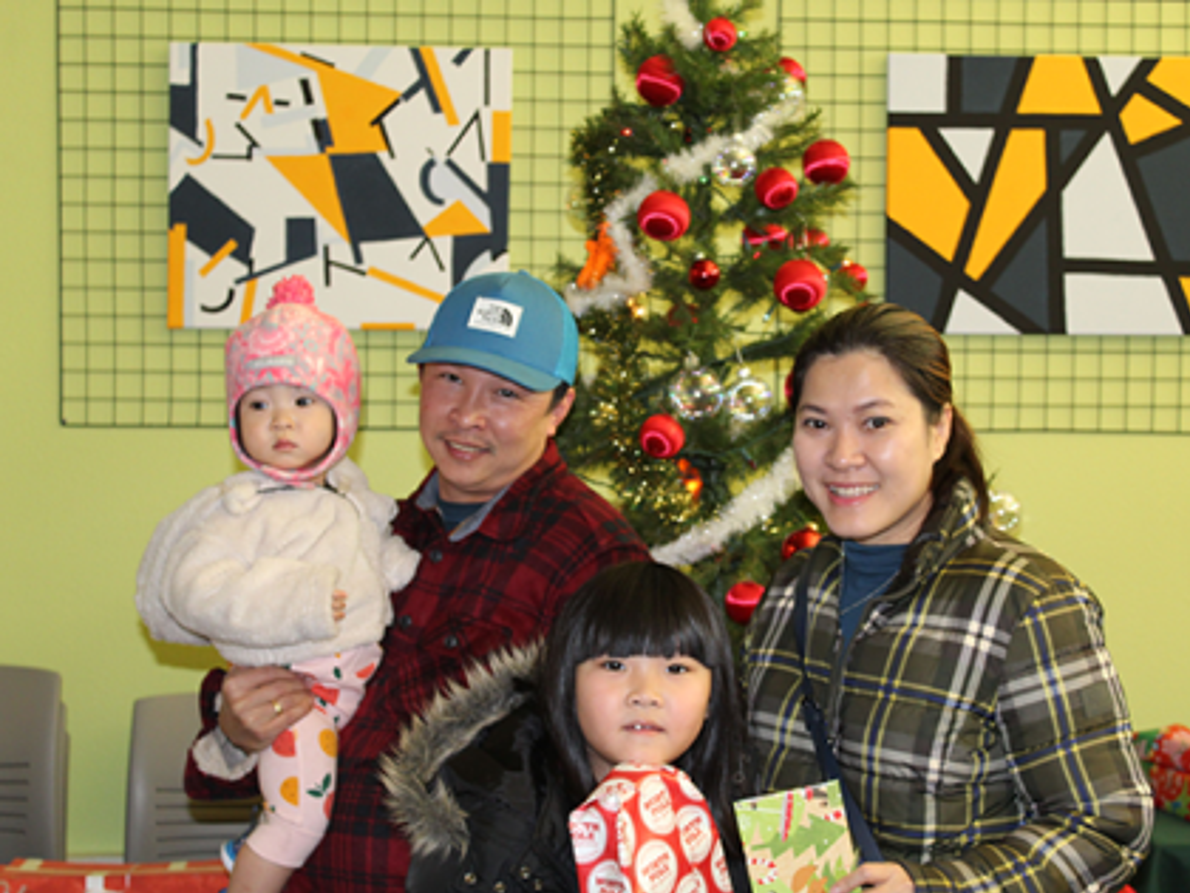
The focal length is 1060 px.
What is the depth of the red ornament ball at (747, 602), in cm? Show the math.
Edges: (752, 580), (731, 619)
Physical span ≈ 10.1 cm
Apparent span = sqrt((752 - 731)^2 + (619 - 580)^2) = 44 px
Depth = focal length * physical span / apparent span = 1060 * 10.1 / 44 = 243.3 cm
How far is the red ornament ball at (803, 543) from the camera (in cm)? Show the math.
Edges: (780, 551), (820, 533)
Physical span ≈ 10.4 cm
Apparent span = sqrt((820 - 780)^2 + (551 - 533)^2) = 44 px
Depth = focal length * physical span / apparent span = 1060 * 10.4 / 44 = 250.5 cm
